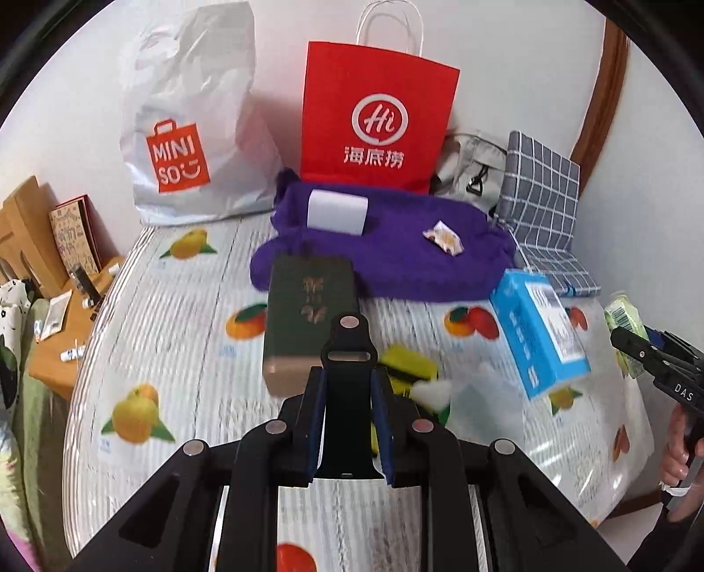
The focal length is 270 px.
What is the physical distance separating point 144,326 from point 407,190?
0.447 metres

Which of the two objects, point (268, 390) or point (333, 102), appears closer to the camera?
point (268, 390)

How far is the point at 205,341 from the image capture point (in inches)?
9.72

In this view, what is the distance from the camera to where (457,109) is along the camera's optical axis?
0.448 m

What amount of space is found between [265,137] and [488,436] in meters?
0.469

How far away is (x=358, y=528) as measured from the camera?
5.97 inches

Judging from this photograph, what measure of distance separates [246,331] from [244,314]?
24 millimetres

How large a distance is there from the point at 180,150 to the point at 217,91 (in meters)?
0.086

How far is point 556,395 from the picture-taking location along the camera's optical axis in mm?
257

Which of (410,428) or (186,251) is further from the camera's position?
(186,251)

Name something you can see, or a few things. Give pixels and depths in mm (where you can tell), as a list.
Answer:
- fruit-print bed cover [175, 331]: 248 mm
- red paper bag [374, 119]: 353 mm
- blue box [537, 331]: 250 mm
- small patterned packet [445, 238]: 405 mm
- wooden bedside table [56, 344]
- white sponge block [336, 212]: 367 mm

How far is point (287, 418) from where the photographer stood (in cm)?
7.9

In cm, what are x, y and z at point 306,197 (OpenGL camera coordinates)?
(-7.0, 14.0, -41.0)

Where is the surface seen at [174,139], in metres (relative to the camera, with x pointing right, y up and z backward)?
(-0.212, 0.184, -0.242)

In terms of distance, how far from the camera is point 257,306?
288 mm

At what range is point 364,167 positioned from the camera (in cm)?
41.3

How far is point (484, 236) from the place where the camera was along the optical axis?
1.358 feet
